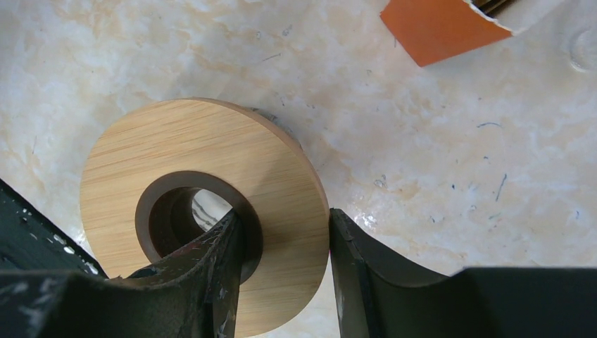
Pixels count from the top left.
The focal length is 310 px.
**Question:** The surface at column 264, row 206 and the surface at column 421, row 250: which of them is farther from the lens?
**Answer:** surface at column 421, row 250

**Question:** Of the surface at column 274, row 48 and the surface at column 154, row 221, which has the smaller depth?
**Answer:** surface at column 154, row 221

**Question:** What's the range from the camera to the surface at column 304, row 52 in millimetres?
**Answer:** 261

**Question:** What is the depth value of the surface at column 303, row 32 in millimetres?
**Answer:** 259

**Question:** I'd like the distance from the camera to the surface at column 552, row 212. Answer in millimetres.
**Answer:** 257

